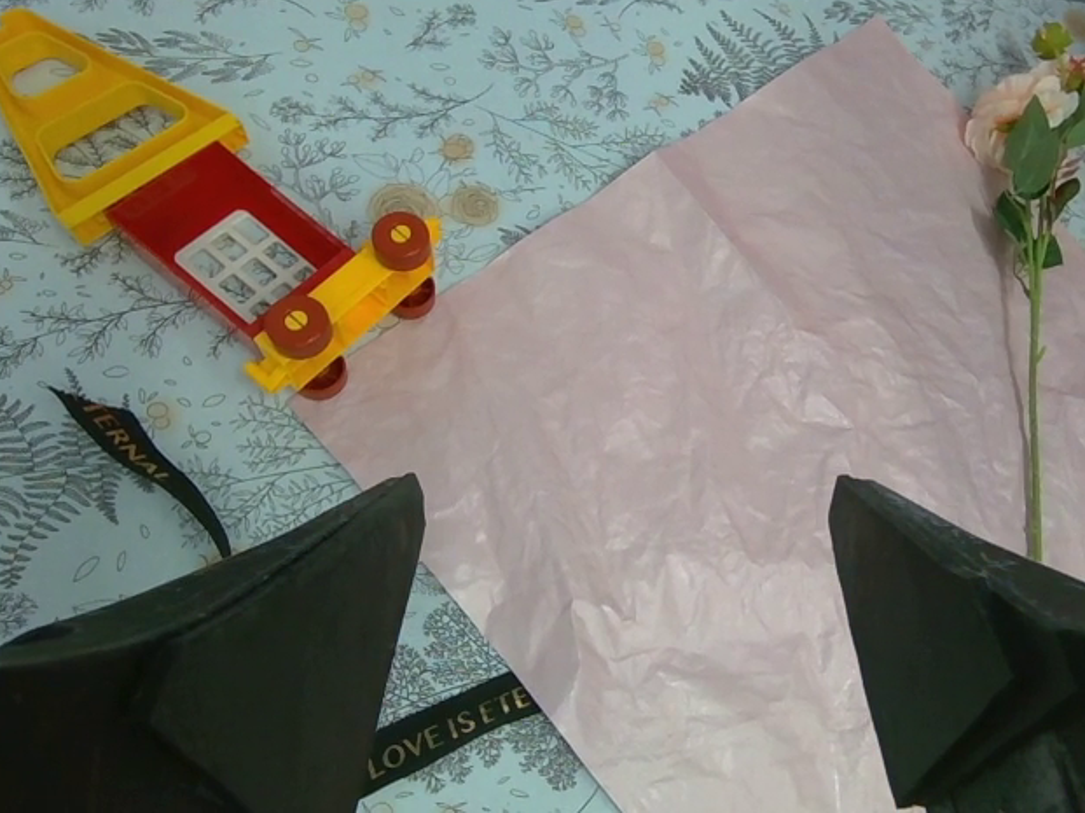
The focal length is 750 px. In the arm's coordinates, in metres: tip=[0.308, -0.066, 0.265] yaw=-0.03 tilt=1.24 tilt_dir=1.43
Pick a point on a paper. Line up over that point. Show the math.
Paper: pixel (729, 341)
Going straight down, the gripper lands at: (482, 604)
Error right in the image ≈ 0.136 m
Error up in the image ≈ 0.159 m
Image right, in the arm's axes = (cos(yaw), sin(yaw)) = (cos(-0.03), sin(-0.03)) = (1.000, -0.030)
Image up, in the arm's axes = (-sin(yaw), cos(yaw)) = (0.030, 1.000)
Move = error right * image right + error up * image up = 0.136 * (1.000, -0.030) + 0.159 * (0.030, 1.000) = (0.141, 0.155) m
New position = tip + move = (0.308, -0.066) + (0.141, 0.155) = (0.449, 0.089) m
Distance to move = sqrt(0.141^2 + 0.155^2) = 0.210 m
Lined up before the move (within 0.02 m)? 0.210 >= 0.02, so no
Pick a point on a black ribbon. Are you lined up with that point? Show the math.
Black ribbon: pixel (112, 427)
Going straight down, the gripper lands at: (482, 604)
Error right in the image ≈ -0.175 m
Error up in the image ≈ 0.073 m
Image right, in the arm's axes = (cos(yaw), sin(yaw)) = (cos(-0.03), sin(-0.03)) = (1.000, -0.030)
Image up, in the arm's axes = (-sin(yaw), cos(yaw)) = (0.030, 1.000)
Move = error right * image right + error up * image up = -0.175 * (1.000, -0.030) + 0.073 * (0.030, 1.000) = (-0.173, 0.078) m
New position = tip + move = (0.308, -0.066) + (-0.173, 0.078) = (0.135, 0.012) m
Distance to move = sqrt((-0.173)^2 + 0.078^2) = 0.190 m
Lined up (within 0.02 m)? 0.190 >= 0.02, so no
